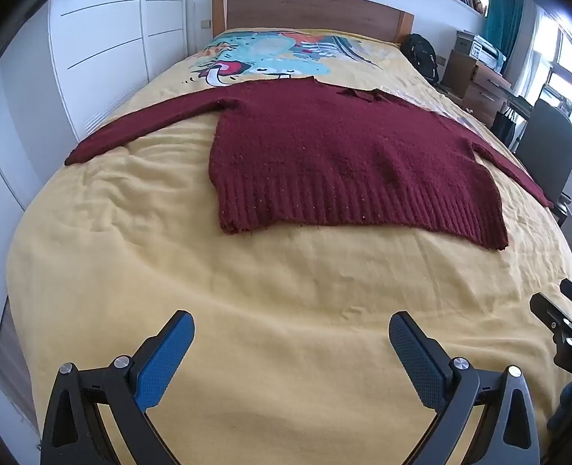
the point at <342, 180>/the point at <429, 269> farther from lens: the point at <342, 180>
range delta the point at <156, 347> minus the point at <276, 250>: -15 cm
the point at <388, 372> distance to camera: 14 cm
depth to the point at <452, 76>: 127 cm
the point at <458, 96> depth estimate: 125 cm
